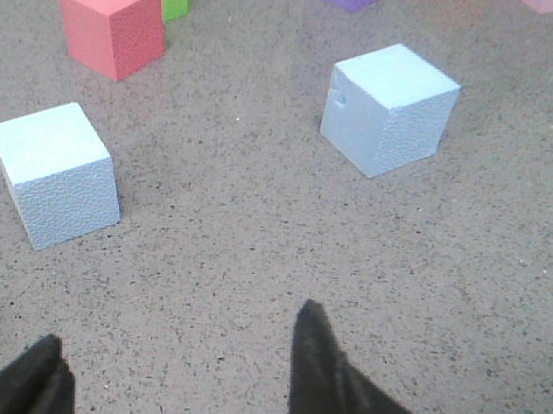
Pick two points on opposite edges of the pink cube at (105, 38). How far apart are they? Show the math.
Real size ~ 8.3 cm
Endpoints: (67, 38), (163, 38)
Apparent size = 163 - 67 = 96 px
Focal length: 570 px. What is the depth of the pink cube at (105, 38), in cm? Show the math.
Depth = focal length * real size / apparent size = 570 * 8.3 / 96 = 49.3 cm
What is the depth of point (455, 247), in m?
0.37
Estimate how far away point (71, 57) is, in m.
0.51
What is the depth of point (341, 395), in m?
0.09
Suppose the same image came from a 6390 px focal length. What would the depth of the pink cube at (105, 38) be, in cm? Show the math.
Depth = focal length * real size / apparent size = 6390 * 8.3 / 96 = 552.5 cm
